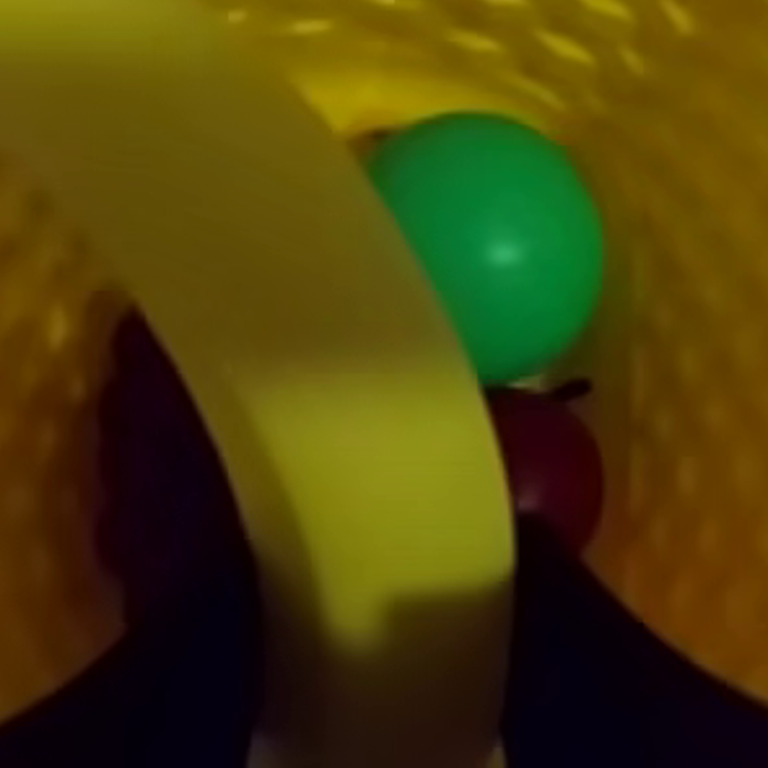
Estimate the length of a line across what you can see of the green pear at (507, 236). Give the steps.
Physical size ≈ 7.0 cm
Edges: (442, 115), (567, 346)
Size in the image = sqrt((567 - 442)^2 + (346 - 115)^2) = 263 px
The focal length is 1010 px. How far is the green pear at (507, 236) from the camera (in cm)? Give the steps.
Distance from the camera = focal length * physical size / size in the image = 1010 * 7.0 / 263 = 26.9 cm
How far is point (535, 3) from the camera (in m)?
0.280
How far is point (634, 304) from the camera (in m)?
0.273
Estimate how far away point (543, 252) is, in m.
0.256
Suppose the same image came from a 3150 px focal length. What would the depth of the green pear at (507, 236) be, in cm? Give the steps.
Distance from the camera = focal length * physical size / size in the image = 3150 * 7.0 / 263 = 83.8 cm
